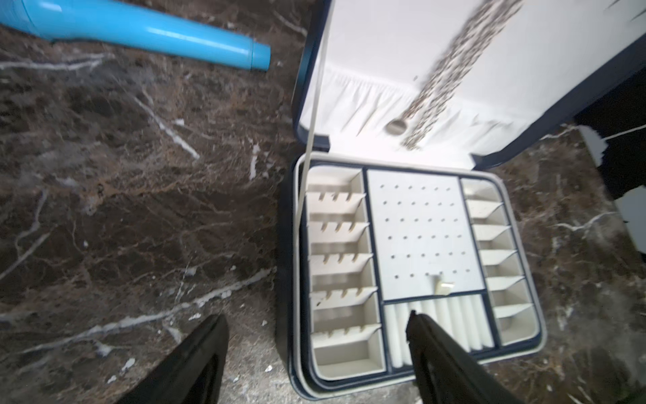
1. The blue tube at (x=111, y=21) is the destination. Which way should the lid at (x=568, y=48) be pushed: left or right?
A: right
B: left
B
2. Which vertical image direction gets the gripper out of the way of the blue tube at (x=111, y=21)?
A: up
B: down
B
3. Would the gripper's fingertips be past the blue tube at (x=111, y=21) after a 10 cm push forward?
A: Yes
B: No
B
